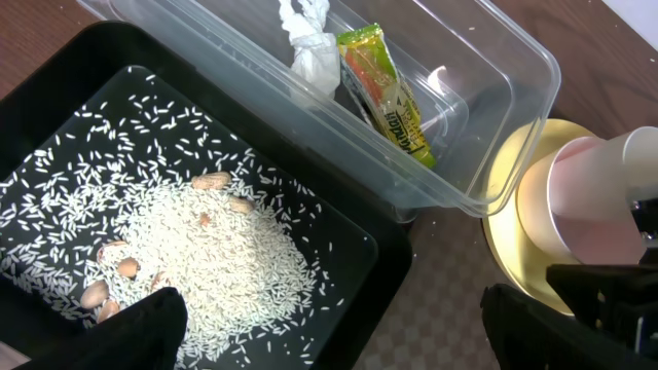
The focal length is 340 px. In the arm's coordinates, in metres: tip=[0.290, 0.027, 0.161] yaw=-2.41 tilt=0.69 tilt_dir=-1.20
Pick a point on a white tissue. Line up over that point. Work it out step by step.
White tissue: at (316, 65)
Going straight down, the gripper lands at: (266, 267)
Gap right in the picture ≈ 0.026 m
Gap up in the picture ≈ 0.150 m
Picture right, in the arm's axes = (cos(yaw), sin(yaw)) = (cos(-2.41), sin(-2.41)) = (-0.744, -0.668)
Picture up, in the arm's axes = (-sin(yaw), cos(yaw)) = (0.668, -0.744)
Move = gap right × picture right + gap up × picture up = 0.026 × (-0.744, -0.668) + 0.150 × (0.668, -0.744) = (0.081, -0.129) m
Target = tip + move = (0.290, 0.027) + (0.081, -0.129) = (0.371, -0.102) m
Distance to move = √(0.081² + (-0.129)²) = 0.152 m
Lined up before the move (within 0.02 m)? 0.152 ≥ 0.02, so no
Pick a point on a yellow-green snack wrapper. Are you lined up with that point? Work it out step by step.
Yellow-green snack wrapper: at (377, 82)
Going straight down, the gripper lands at: (266, 267)
Gap right in the picture ≈ 0.081 m
Gap up in the picture ≈ 0.150 m
Picture right, in the arm's axes = (cos(yaw), sin(yaw)) = (cos(-2.41), sin(-2.41)) = (-0.744, -0.668)
Picture up, in the arm's axes = (-sin(yaw), cos(yaw)) = (0.668, -0.744)
Move = gap right × picture right + gap up × picture up = 0.081 × (-0.744, -0.668) + 0.150 × (0.668, -0.744) = (0.040, -0.166) m
Target = tip + move = (0.290, 0.027) + (0.040, -0.166) = (0.330, -0.139) m
Distance to move = √(0.040² + (-0.166)²) = 0.171 m
Lined up (within 0.02 m)? 0.171 ≥ 0.02, so no
